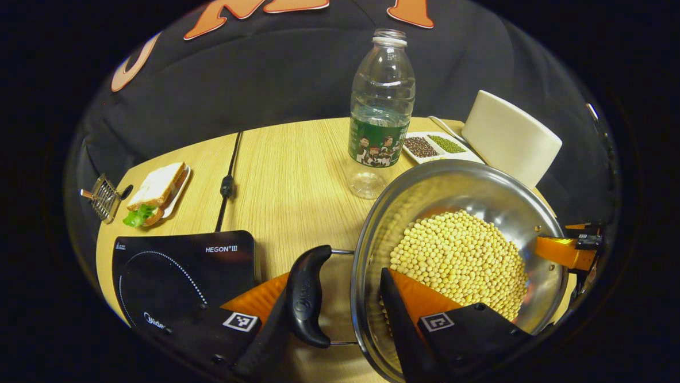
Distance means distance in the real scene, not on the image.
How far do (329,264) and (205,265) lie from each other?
0.13 m

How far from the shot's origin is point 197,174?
280 mm

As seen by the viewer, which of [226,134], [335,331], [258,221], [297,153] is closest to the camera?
[335,331]

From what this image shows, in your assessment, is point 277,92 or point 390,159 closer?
point 390,159

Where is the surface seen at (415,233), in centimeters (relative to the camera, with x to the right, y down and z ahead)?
(8.4, 5.3, 18.5)

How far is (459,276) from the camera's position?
14.4 centimetres

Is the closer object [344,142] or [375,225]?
[375,225]

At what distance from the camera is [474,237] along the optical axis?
0.566ft

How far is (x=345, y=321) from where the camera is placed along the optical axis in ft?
0.45

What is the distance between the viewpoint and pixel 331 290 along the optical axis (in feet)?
0.53

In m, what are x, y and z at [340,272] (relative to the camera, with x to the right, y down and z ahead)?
(0.000, 0.098, 0.176)

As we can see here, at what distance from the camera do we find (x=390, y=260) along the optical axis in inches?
6.52

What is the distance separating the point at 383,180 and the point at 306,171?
0.13 m

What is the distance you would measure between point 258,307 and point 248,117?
469 mm

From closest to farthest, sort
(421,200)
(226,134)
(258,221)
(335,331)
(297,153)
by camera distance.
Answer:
1. (335,331)
2. (421,200)
3. (258,221)
4. (297,153)
5. (226,134)

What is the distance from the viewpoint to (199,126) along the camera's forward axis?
1.177 ft

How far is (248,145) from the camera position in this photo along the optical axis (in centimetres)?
34.7

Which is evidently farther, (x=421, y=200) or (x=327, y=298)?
(x=421, y=200)

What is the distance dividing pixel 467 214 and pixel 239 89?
53.0cm

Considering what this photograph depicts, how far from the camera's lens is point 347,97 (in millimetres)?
409

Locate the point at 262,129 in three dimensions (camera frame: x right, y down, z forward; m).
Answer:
(-0.190, -0.175, 0.399)

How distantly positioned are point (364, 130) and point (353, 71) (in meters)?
0.31

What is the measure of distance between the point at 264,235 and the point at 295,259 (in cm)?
5.3
